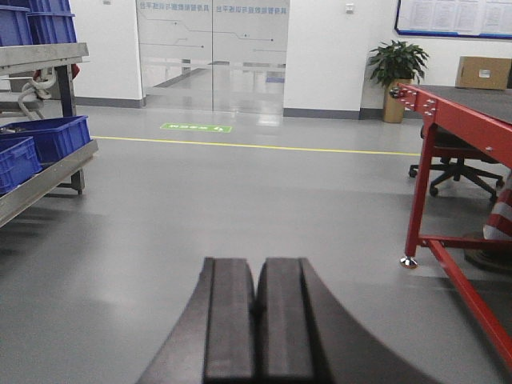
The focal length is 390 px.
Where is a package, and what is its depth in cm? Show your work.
Pixel: (478, 72)
Edges: (482, 88), (484, 56)
Apparent size = √((484 - 482)² + (88 - 56)²) = 32 px
Physical size ≈ 15.6 cm
Depth = focal length · physical size / apparent size = 390 · 15.6 / 32 = 190.1 cm
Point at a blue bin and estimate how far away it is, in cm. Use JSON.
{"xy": [20, 164], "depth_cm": 175.0}
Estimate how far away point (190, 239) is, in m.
2.04
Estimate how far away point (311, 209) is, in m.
2.46
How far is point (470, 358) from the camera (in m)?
1.36
